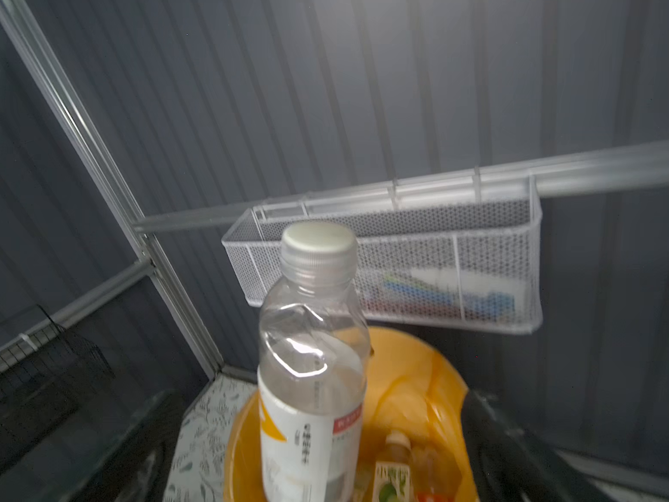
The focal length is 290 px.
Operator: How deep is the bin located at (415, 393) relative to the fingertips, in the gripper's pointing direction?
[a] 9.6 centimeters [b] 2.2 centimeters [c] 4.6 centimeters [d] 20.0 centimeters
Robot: [d]
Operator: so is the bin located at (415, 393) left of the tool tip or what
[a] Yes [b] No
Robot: [b]
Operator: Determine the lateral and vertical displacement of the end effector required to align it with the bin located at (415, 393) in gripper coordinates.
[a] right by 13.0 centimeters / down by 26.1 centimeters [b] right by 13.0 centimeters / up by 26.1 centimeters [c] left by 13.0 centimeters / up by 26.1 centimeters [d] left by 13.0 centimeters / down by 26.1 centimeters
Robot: [a]
